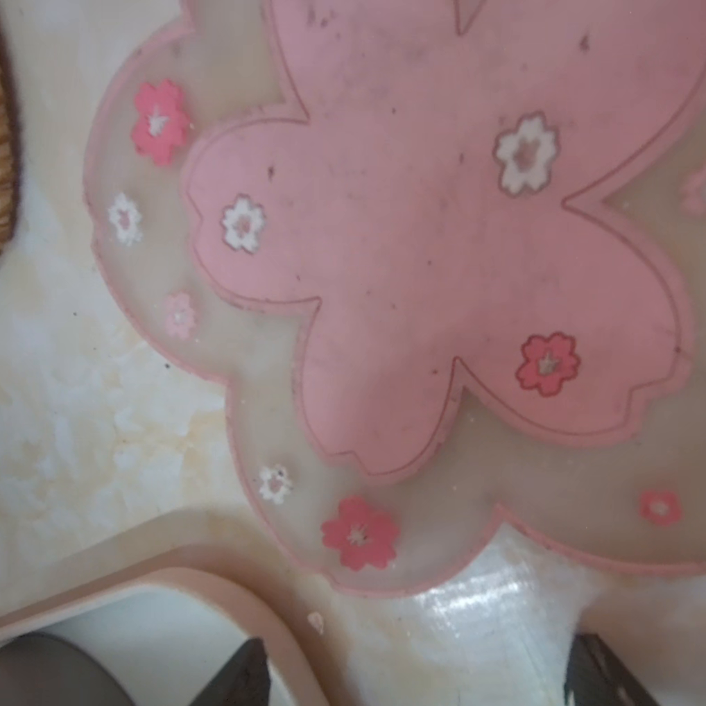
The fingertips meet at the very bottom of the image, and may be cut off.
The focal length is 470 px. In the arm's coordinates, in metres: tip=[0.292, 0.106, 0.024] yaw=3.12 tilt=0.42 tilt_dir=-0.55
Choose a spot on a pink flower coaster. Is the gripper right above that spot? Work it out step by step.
Pink flower coaster: at (431, 252)
Where the gripper would land: (433, 617)
Gap right in the picture ~ -0.001 m
Gap up in the picture ~ 0.075 m
Picture right, in the arm's axes = (cos(yaw), sin(yaw)) = (cos(3.12), sin(3.12)) = (-1.000, 0.022)
Picture up, in the arm's axes = (-sin(yaw), cos(yaw)) = (-0.022, -1.000)
Move = gap right * picture right + gap up * picture up = -0.001 * (-1.000, 0.022) + 0.075 * (-0.022, -1.000) = (-0.001, -0.075) m
Target = tip + move = (0.292, 0.106) + (-0.001, -0.075) = (0.291, 0.031) m
Distance to move = sqrt((-0.001)**2 + (-0.075)**2) = 0.075 m
Lined up (within 0.02 m)? 0.075 >= 0.02, so no
